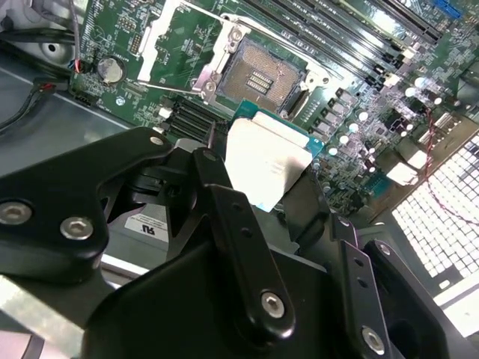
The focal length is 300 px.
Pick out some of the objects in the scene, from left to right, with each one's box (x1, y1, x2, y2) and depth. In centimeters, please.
black cable: [0, 40, 71, 79]; 25.3 cm
black cable: [0, 29, 75, 45]; 24.5 cm
black cable: [0, 84, 55, 135]; 22.8 cm
black cable: [69, 0, 81, 73]; 21.3 cm
green computer motherboard: [71, 0, 479, 214]; 24.5 cm
metal CPU socket: [217, 39, 304, 113]; 24.3 cm
black RAM slot: [244, 0, 369, 79]; 22.6 cm
black RAM slot: [269, 0, 376, 70]; 23.6 cm
black RAM slot: [369, 0, 442, 44]; 21.8 cm
red wire: [425, 111, 479, 227]; 24.1 cm

